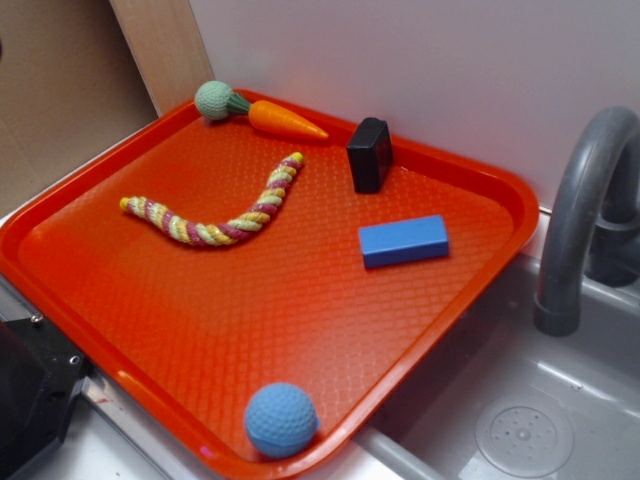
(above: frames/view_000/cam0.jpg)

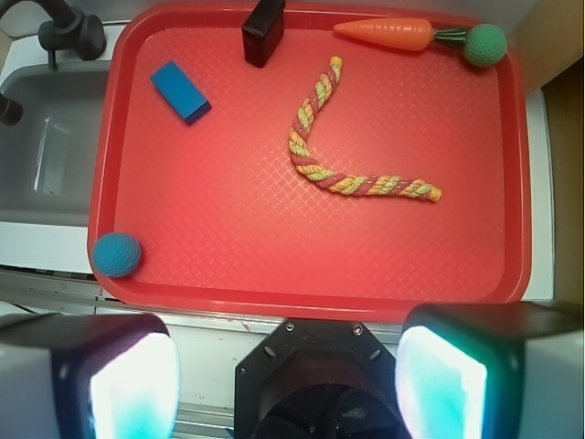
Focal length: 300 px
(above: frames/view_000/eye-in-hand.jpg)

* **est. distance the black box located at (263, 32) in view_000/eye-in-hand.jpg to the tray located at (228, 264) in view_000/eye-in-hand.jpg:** 0.214 metres.
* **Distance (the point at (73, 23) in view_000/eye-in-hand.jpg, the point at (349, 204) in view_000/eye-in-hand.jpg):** 0.333 metres.
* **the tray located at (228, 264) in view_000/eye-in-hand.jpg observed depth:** 0.282 metres.
